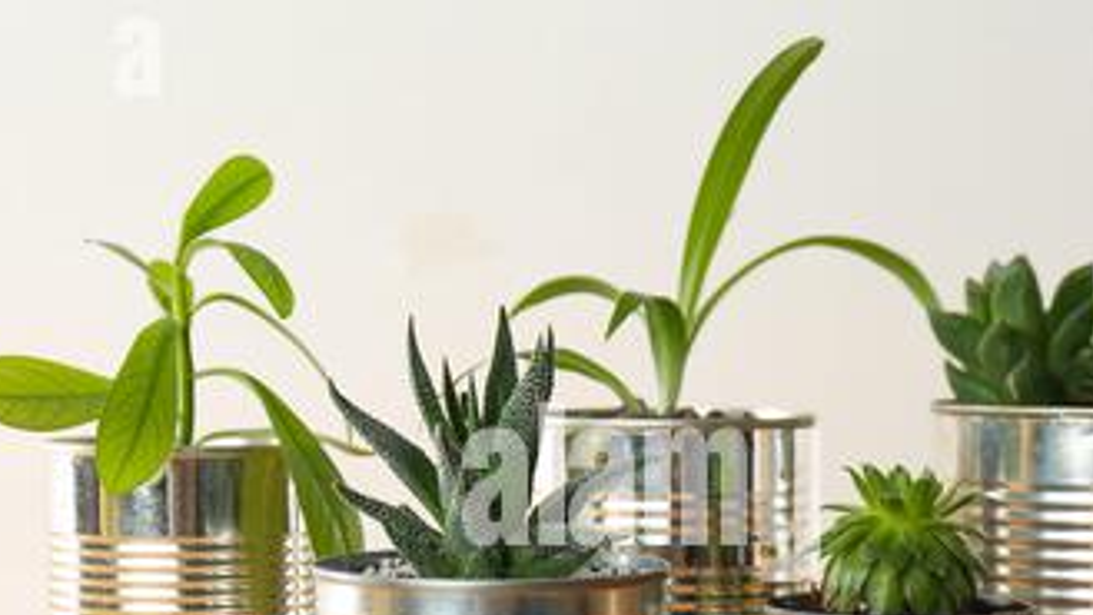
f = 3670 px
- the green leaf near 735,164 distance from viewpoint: 1017 mm.
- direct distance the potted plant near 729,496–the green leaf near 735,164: 94 mm.
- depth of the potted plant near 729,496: 1000 mm.
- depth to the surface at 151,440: 961 mm.
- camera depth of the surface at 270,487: 988 mm.
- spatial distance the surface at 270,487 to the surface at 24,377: 72 mm.
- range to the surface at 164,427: 962 mm.
